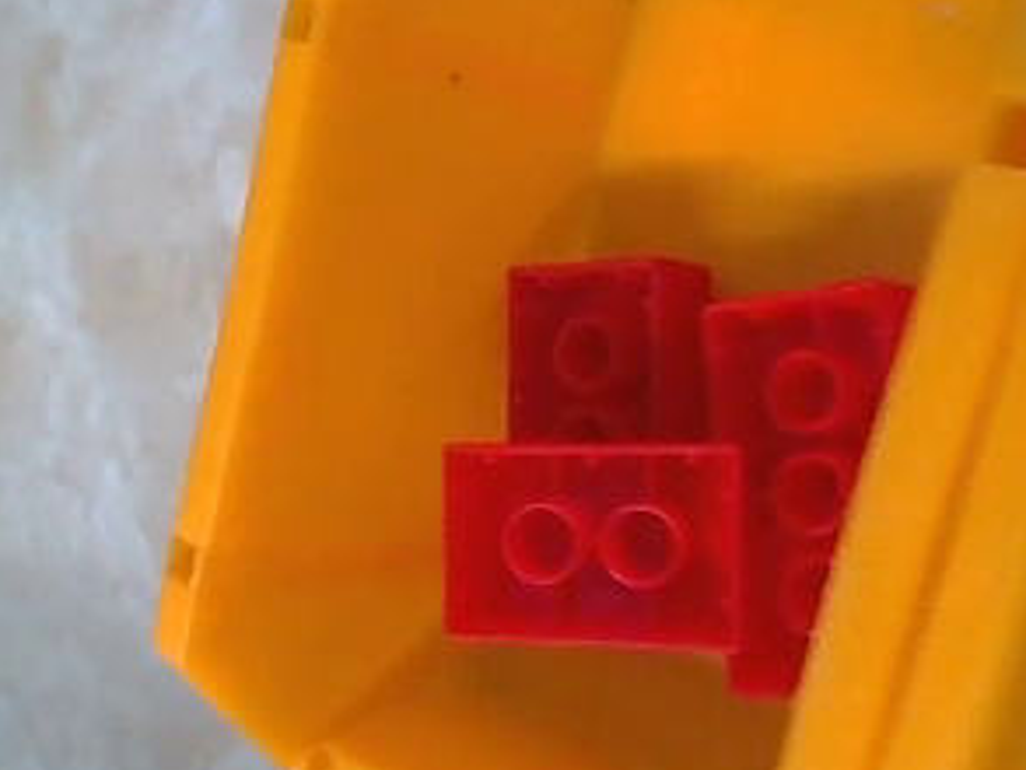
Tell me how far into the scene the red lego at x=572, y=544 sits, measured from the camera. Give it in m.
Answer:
0.220 meters
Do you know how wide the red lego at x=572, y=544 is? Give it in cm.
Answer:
3.1 centimeters
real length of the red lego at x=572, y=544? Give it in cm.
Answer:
4.9 centimeters
